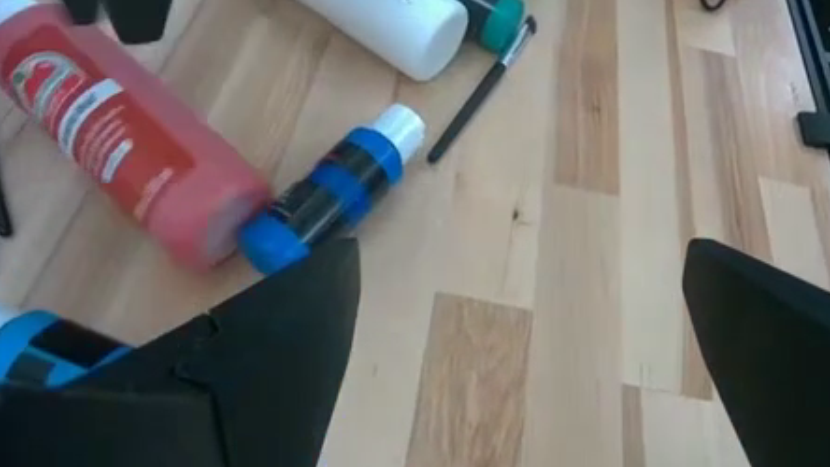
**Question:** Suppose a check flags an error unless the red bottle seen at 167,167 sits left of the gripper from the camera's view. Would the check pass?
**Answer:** yes

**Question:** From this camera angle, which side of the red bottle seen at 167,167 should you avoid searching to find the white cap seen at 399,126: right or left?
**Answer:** left

